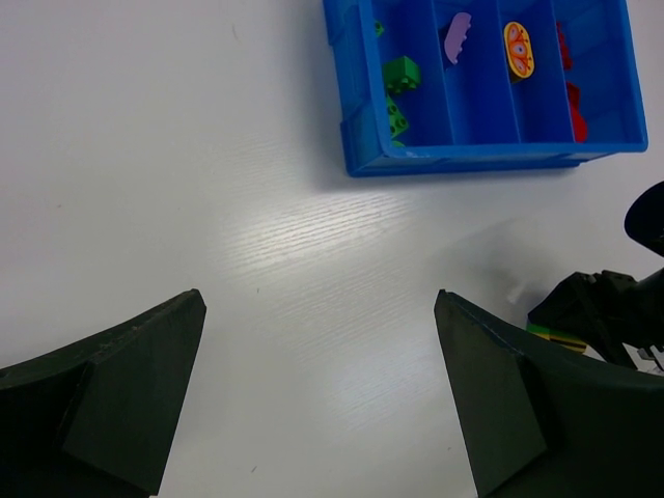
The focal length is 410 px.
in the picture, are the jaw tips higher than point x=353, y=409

yes

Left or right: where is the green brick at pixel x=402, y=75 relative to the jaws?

right

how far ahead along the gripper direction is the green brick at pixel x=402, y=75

29.1 cm

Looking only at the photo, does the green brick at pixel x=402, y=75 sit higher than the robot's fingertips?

yes

